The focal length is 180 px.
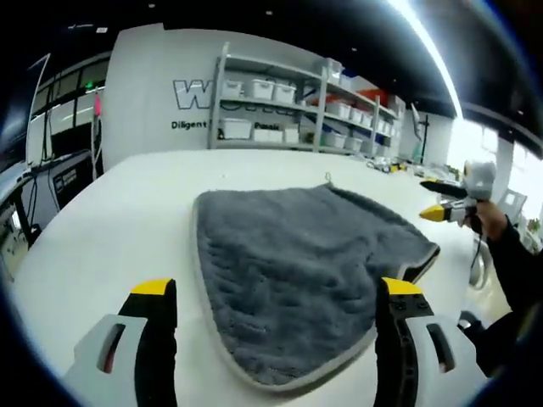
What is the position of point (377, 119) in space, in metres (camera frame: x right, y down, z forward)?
(2.193, -1.760, 3.055)

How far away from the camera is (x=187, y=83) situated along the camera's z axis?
1.936 meters

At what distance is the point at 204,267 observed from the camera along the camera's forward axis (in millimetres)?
161

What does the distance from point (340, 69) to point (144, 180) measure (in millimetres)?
3243

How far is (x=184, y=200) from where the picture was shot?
12.92 inches

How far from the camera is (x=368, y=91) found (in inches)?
136.76

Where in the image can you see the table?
(109, 229)

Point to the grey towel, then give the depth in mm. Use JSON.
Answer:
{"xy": [297, 271], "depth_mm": 173}

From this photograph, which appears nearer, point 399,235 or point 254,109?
point 399,235

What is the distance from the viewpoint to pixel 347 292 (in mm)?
146

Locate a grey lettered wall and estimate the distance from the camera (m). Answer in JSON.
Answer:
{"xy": [144, 93], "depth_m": 1.666}

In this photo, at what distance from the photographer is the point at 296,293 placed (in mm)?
149

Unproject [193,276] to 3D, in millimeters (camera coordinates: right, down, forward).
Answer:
(-84, 77, 162)

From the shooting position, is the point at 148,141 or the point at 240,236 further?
the point at 148,141

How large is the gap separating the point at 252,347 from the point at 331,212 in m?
0.273

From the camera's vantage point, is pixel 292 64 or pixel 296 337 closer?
pixel 296 337

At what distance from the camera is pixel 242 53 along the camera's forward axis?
2.053 metres

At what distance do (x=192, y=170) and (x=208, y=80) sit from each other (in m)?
2.360

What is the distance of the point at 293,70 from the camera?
1.971 metres

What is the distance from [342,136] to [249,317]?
337.3 centimetres
